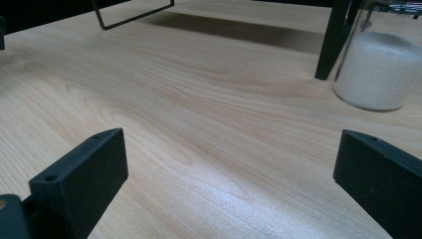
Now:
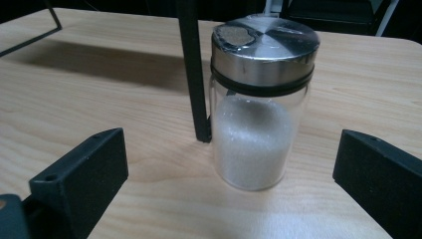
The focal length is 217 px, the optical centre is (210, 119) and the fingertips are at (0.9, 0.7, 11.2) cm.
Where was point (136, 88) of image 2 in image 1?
[250, 43]
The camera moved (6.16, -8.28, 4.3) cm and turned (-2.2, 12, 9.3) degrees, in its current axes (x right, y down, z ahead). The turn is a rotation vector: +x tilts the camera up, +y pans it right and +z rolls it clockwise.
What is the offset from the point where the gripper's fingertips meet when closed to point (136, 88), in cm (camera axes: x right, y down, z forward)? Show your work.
Same point in image 1: (250, 43)
Lens distortion: small
Without the rotation = (250, 43) rotated by (2.2, -12, -9.3) degrees = (191, 33)
Parallax in x = 191 − 136 = 55 px
Pixels from centre = 191 − 210 = -19 px
Depth = (focal length × move right − pixels from centre × move ahead) / parallax = (217 × 6.16 − (-19) × 4.3) / 55 = (1336.72 − (-81.7)) / 55 = 1418.42 / 55 = 25.8 cm
Right of the camera = (x − centre x) × depth / focal length = (136 − 210) × 25.8 / 217 = -8.8 cm
Down from the camera = (y − centre y) × depth / focal length = (88 − 119) × 25.8 / 217 = -3.7 cm
Offset = (right, down, depth) − fingertips = (-8.8, -3.7, 25.8) − (0.9, 0.7, 11.2) = (-9.7, -4.4, 14.6) cm
Between the fingers? no
